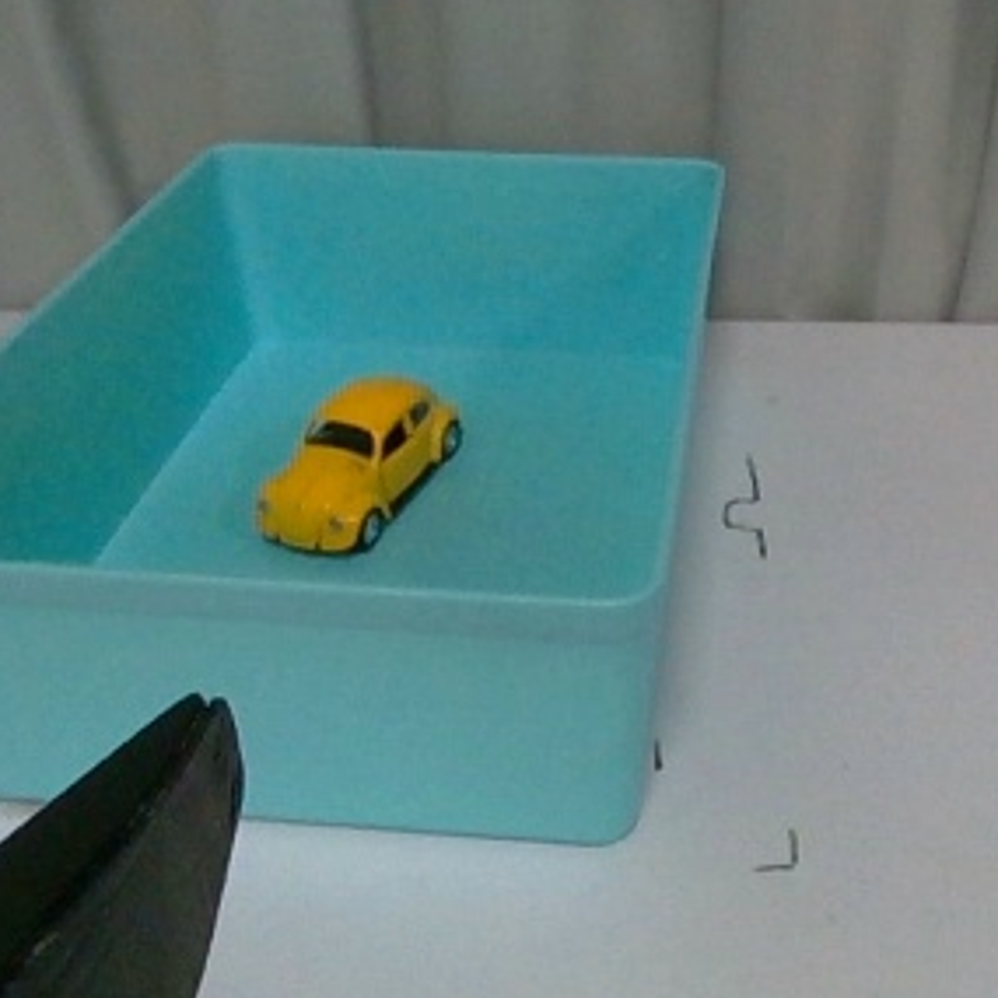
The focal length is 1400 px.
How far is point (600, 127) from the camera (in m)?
0.62
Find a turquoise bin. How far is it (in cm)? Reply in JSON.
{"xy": [176, 390], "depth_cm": 57.8}
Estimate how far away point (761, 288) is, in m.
0.66
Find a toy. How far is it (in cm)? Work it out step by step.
Pixel: (386, 428)
Opposite edges: (286, 545), (425, 386)
Size in pixels = √((425 - 286)² + (545 - 386)²) = 211 px
Actual size ≈ 8.1 cm
Depth = focal length × actual size / size in pixels = 1400 × 8.1 / 211 = 53.7 cm
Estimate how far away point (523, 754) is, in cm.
38.6
